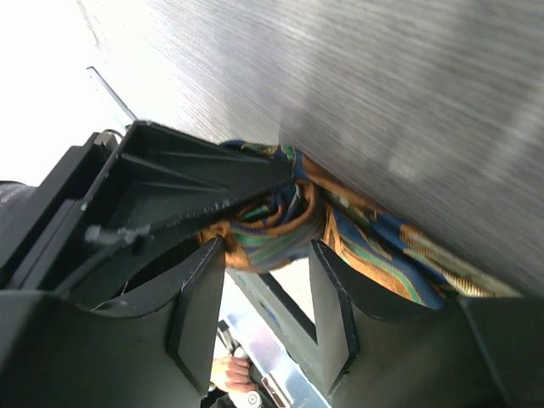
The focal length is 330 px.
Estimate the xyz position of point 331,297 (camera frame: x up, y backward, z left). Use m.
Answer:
(-0.026, -0.093, -0.016)

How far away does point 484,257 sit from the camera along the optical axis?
0.345 feet

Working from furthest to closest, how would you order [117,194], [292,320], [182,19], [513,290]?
1. [292,320]
2. [182,19]
3. [117,194]
4. [513,290]

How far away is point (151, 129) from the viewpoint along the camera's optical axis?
16.0cm

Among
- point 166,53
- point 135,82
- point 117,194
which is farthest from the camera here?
point 135,82

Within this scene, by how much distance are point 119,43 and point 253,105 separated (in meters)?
0.257

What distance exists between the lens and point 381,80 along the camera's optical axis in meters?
0.104

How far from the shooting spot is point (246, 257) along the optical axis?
0.150 metres

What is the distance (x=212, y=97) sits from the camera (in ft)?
0.716

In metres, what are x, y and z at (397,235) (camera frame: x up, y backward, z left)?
(-0.012, -0.129, -0.048)

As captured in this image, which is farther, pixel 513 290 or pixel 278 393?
pixel 278 393

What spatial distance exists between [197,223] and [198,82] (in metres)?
0.124

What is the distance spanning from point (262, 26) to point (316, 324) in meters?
0.122

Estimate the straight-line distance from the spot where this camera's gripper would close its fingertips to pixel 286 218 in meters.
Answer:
0.014

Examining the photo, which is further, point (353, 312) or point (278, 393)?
point (278, 393)

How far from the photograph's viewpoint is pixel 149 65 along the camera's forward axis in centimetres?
29.9

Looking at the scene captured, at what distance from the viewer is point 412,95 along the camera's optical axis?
0.321ft

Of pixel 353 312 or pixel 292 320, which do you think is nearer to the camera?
pixel 353 312

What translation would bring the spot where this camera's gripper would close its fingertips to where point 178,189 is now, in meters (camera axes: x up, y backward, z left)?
(0.025, -0.001, 0.040)

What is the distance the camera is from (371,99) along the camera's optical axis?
111 millimetres

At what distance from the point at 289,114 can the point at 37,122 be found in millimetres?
718

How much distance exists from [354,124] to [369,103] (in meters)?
0.012

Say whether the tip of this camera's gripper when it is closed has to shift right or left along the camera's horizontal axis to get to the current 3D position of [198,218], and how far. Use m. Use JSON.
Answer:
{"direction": "left", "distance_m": 0.030}

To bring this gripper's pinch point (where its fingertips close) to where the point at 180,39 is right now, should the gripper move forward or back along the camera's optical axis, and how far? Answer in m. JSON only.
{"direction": "forward", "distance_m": 0.065}

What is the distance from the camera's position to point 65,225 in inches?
4.72

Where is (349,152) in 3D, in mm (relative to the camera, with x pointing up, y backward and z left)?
(21, -134, -31)

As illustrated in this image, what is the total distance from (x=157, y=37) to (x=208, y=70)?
0.258 ft
